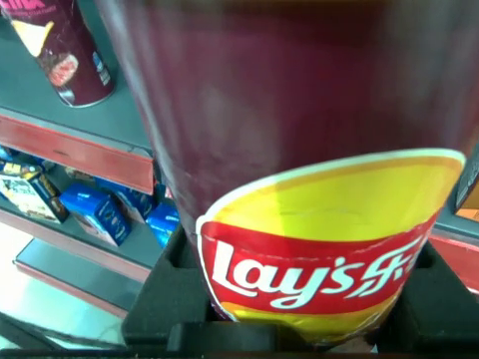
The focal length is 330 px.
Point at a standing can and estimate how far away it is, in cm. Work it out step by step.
Location: (59, 50)
Opposite edges: (35, 59), (85, 24)
Size in pixels = sqrt((85 - 35)**2 + (59 - 24)**2) = 61 px
Real size ~ 6.2 cm
Distance = focal length * real size / size in pixels = 330 * 6.2 / 61 = 33.5 cm
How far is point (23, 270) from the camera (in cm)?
117.0
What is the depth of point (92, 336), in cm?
107.7
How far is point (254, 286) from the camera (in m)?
0.064
